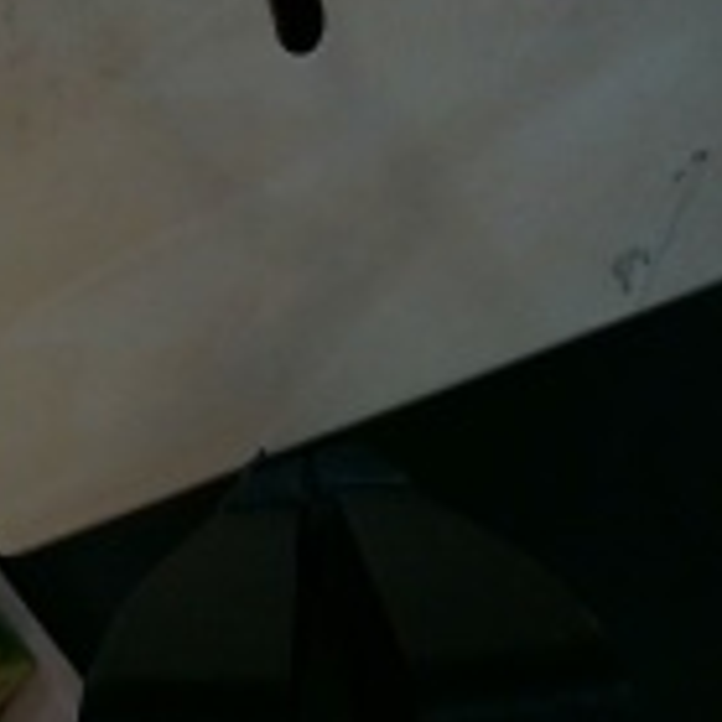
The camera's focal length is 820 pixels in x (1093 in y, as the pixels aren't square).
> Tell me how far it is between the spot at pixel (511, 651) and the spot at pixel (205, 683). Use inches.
Approx. 1.1 inches
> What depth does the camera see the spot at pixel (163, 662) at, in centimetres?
Approx. 7.6 centimetres
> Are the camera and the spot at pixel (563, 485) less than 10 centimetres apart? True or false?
False
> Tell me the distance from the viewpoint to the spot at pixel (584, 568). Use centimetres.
Approx. 23.7 centimetres
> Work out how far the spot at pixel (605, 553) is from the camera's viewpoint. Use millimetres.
Approx. 236 millimetres
